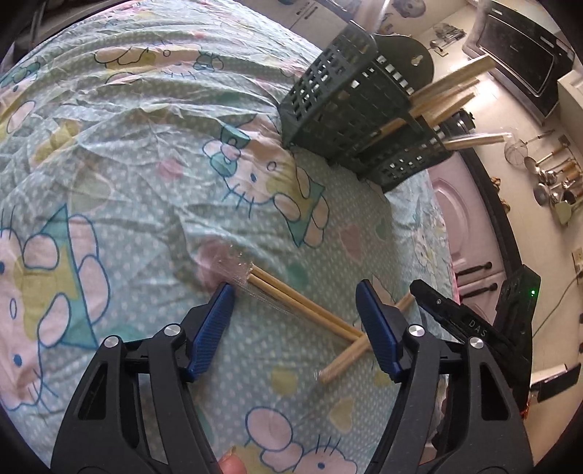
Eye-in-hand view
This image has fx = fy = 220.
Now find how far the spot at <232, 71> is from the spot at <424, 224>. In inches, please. About 14.8 in.
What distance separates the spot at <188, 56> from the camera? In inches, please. The camera is 6.0 in from the spot at <188, 56>.
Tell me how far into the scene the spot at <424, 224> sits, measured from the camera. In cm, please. That's 35.1 cm.
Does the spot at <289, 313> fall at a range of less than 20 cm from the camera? yes
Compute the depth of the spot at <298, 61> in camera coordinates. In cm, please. Estimated at 30.1 cm.
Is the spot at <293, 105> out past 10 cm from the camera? yes
